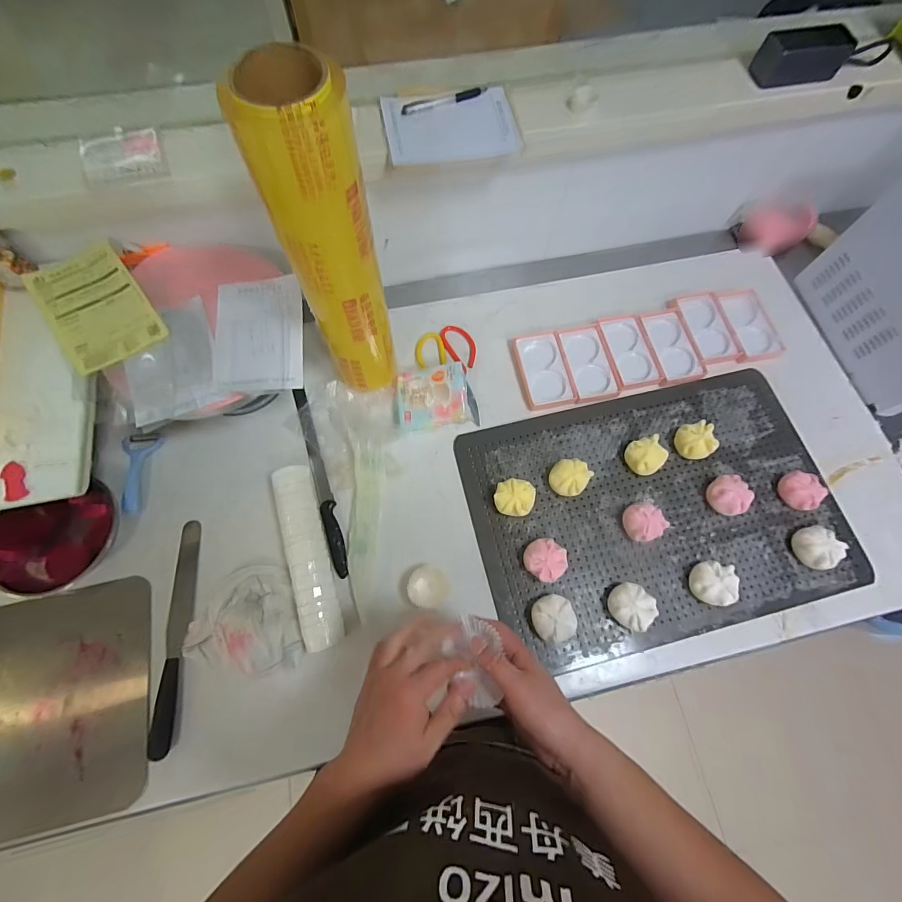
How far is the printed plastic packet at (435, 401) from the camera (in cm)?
73.7
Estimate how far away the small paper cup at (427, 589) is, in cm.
64.9
